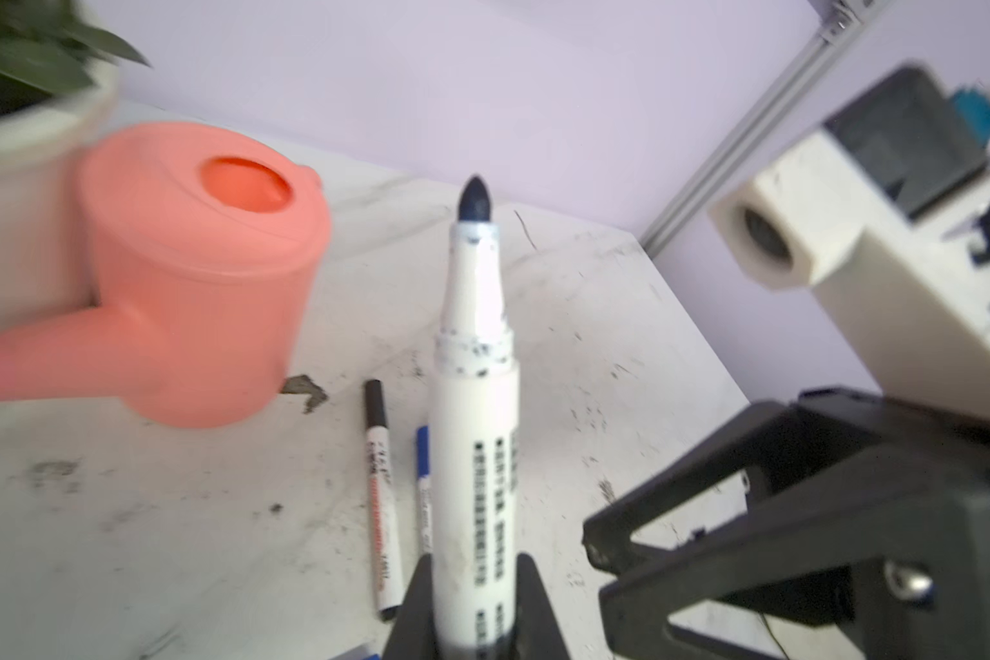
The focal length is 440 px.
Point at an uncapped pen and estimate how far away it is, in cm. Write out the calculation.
Pixel: (474, 423)
Endpoints: (429, 451), (515, 452)
Size in the image = sqrt((515 - 429)**2 + (452 - 451)**2) = 86 px
Physical size ~ 1.2 cm
Depth = focal length * physical size / size in the image = 440 * 1.2 / 86 = 6.1 cm
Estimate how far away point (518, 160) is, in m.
0.559
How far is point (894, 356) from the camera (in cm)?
12.0
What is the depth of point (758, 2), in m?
0.510
